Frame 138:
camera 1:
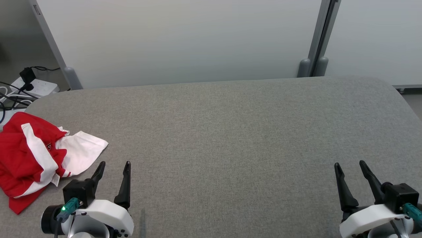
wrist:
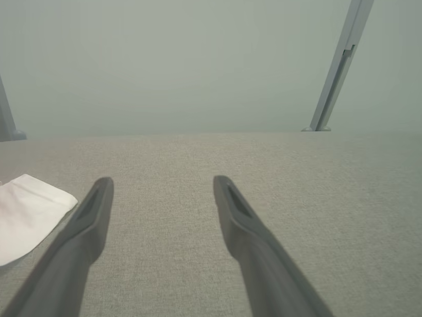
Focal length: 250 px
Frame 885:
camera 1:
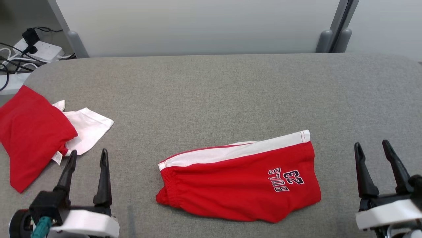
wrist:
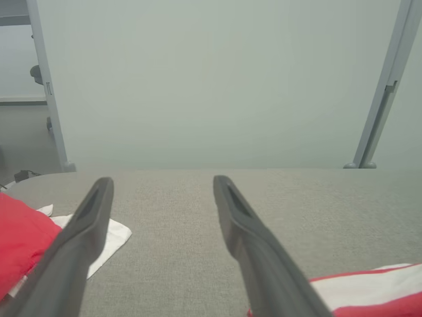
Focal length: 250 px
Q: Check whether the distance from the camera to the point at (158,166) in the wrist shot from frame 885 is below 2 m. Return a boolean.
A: true
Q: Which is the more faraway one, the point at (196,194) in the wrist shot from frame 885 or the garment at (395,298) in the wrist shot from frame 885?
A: point at (196,194) in the wrist shot from frame 885
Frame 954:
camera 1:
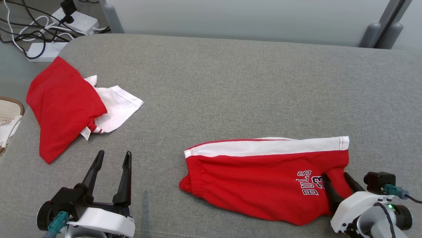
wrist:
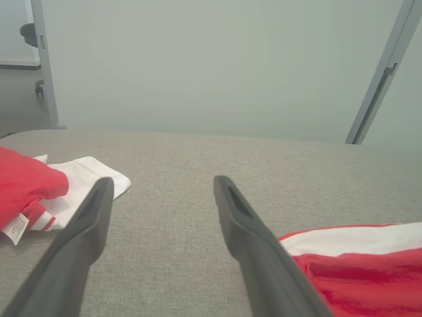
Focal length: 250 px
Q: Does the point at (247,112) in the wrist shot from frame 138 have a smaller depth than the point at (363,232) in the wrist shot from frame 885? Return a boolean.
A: false
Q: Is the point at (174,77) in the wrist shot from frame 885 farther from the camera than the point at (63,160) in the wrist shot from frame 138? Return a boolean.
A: true
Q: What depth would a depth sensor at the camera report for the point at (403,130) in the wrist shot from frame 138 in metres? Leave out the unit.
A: 1.055
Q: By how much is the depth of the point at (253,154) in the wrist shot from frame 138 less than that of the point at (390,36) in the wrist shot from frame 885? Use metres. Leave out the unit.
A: 0.329
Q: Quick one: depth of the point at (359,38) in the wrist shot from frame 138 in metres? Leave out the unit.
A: 0.815
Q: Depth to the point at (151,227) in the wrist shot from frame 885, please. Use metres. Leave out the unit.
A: 0.342
